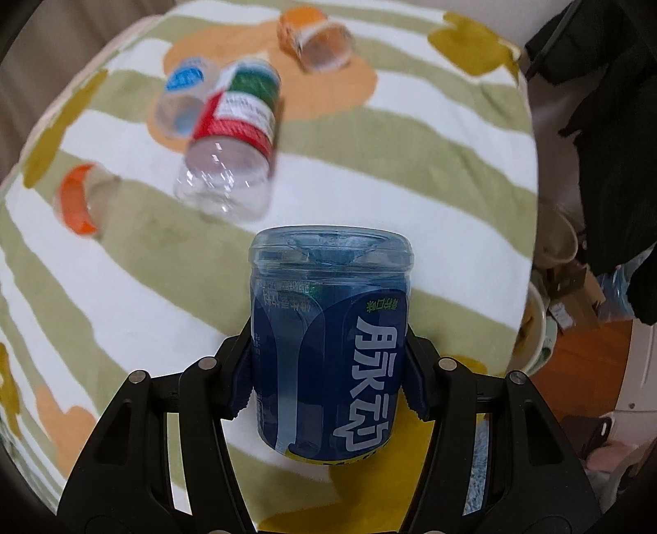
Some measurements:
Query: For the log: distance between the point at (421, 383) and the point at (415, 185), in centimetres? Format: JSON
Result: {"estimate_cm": 15.5}
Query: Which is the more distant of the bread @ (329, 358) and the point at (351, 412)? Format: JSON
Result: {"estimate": null}
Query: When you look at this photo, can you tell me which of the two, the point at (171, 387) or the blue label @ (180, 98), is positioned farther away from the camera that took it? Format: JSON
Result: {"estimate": "blue label @ (180, 98)"}
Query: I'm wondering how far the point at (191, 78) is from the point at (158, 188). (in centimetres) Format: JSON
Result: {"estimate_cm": 12.2}
